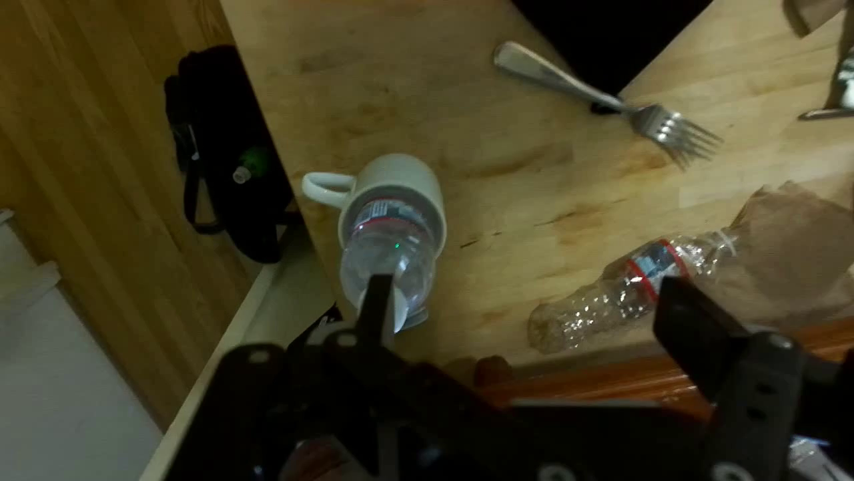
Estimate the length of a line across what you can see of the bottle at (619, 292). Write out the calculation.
True size ~ 22.5 cm
Opposite edges: (530, 343), (731, 231)
Size in pixels = sqrt((731 - 530)**2 + (343 - 231)**2) = 230 px
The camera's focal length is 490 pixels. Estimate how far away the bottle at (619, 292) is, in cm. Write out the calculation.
Depth = focal length * true size / size in pixels = 490 * 22.5 / 230 = 47.9 cm
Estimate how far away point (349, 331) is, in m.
0.12
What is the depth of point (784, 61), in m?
0.41
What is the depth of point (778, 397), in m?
0.09
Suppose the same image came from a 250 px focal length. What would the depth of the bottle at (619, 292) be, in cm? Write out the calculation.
Depth = focal length * true size / size in pixels = 250 * 22.5 / 230 = 24.5 cm
